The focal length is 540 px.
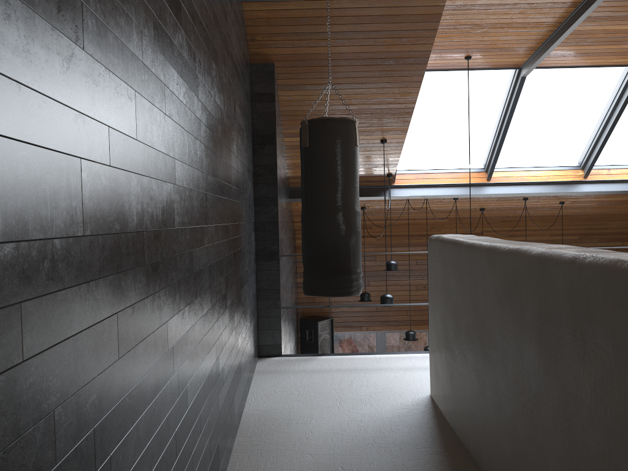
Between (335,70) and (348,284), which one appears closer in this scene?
(348,284)

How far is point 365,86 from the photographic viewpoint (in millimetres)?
5198

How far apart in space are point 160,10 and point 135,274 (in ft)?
2.64

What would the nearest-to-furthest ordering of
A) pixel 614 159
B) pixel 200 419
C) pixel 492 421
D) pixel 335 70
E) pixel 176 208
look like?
pixel 176 208 → pixel 200 419 → pixel 492 421 → pixel 335 70 → pixel 614 159

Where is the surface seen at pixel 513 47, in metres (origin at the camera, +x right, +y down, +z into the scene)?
(2.05, -1.91, 5.57)

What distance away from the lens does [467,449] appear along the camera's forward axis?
2.85m

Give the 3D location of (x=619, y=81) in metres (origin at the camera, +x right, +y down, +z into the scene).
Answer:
(3.60, -1.80, 6.41)

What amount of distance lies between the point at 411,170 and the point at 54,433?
6.89 meters

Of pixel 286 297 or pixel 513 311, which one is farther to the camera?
pixel 286 297

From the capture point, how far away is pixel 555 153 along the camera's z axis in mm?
7273

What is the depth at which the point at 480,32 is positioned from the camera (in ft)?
17.1

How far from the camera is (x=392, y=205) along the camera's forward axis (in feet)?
26.2

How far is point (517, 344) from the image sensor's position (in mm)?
2077

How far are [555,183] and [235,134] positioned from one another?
540 centimetres

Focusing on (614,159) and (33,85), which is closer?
(33,85)

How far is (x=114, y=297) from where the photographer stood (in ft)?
3.70

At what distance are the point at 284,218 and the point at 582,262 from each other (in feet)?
14.8

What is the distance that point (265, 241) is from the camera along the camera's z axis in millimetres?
4886

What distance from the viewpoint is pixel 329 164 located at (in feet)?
12.4

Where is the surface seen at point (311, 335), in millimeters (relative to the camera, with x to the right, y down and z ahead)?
(-46, 1675, 9041)

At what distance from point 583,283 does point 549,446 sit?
0.63m

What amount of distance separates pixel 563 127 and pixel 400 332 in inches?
186

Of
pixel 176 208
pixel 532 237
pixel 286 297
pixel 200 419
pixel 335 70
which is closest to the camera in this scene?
pixel 176 208
